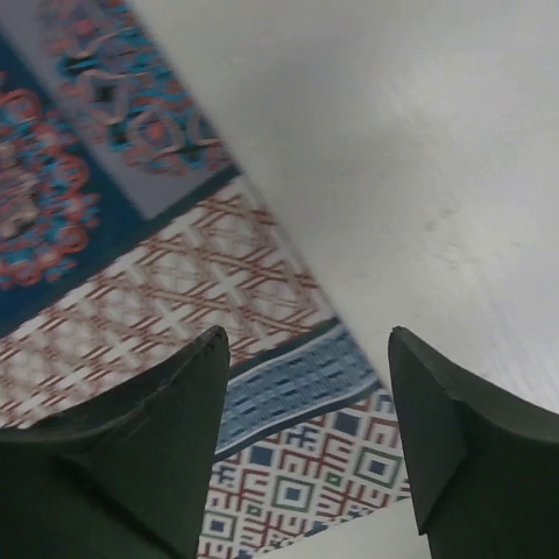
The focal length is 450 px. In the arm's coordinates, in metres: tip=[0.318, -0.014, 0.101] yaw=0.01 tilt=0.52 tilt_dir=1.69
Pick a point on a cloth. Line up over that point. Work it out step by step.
Cloth: pixel (106, 233)
Where the gripper would land: (320, 259)
Error right in the picture ≈ -0.108 m
Error up in the picture ≈ 0.011 m
Picture right, in the arm's axes = (cos(yaw), sin(yaw)) = (cos(0.01), sin(0.01)) = (1.000, 0.010)
Picture up, in the arm's axes = (-sin(yaw), cos(yaw)) = (-0.010, 1.000)
Move = error right × picture right + error up × picture up = -0.108 × (1.000, 0.010) + 0.011 × (-0.010, 1.000) = (-0.108, 0.010) m
Target = tip + move = (0.318, -0.014) + (-0.108, 0.010) = (0.210, -0.004) m
Length of the move = √((-0.108)² + 0.010²) = 0.108 m
Already lined up (within 0.02 m)? 0.108 ≥ 0.02, so no
